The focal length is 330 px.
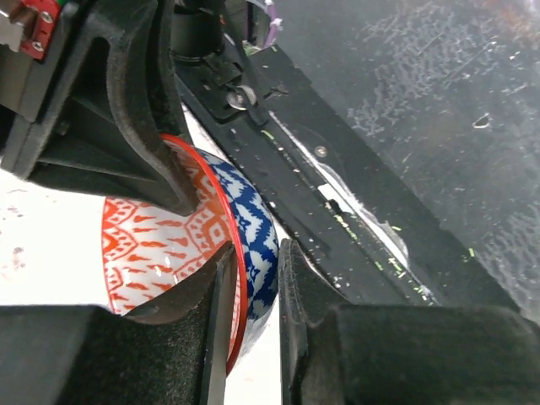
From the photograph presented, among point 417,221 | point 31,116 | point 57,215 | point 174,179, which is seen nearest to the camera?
point 31,116

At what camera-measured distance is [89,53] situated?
3.27 inches

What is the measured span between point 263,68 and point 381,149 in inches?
6.05

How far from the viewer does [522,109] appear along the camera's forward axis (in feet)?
1.264

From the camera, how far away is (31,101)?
9.5cm

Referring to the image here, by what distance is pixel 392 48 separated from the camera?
39.5 cm

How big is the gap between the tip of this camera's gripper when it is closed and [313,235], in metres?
0.158

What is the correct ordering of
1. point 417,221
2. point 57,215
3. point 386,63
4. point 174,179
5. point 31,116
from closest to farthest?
point 31,116, point 174,179, point 57,215, point 417,221, point 386,63

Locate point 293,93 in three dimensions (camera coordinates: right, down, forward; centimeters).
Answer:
(2.1, -12.1, 35.2)

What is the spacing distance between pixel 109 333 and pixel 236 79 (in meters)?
0.345

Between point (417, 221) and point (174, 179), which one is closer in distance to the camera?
point (174, 179)

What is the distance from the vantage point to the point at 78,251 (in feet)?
0.890

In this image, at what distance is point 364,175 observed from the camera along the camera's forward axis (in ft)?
1.071

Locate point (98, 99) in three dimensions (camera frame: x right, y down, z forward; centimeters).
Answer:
(-5.6, -3.4, 10.4)

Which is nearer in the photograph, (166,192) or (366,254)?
(166,192)

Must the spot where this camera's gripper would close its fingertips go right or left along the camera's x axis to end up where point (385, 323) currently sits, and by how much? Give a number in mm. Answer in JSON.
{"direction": "right", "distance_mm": 18}

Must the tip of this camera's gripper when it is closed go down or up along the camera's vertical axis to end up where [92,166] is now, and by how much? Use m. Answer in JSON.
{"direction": "up", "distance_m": 0.035}

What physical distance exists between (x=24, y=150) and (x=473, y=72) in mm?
458

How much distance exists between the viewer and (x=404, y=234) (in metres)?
0.309

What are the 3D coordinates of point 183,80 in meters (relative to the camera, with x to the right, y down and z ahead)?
(-0.092, -0.130, 0.339)

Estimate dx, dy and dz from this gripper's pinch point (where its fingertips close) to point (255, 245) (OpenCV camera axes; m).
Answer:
(0.001, -0.005, -0.031)

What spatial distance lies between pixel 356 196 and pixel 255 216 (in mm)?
210

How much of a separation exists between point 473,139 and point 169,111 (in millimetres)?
345

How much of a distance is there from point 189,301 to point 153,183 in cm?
9.0

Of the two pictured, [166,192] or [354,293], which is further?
[354,293]

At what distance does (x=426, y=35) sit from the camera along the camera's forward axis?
0.410 m

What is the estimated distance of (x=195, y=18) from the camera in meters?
0.296
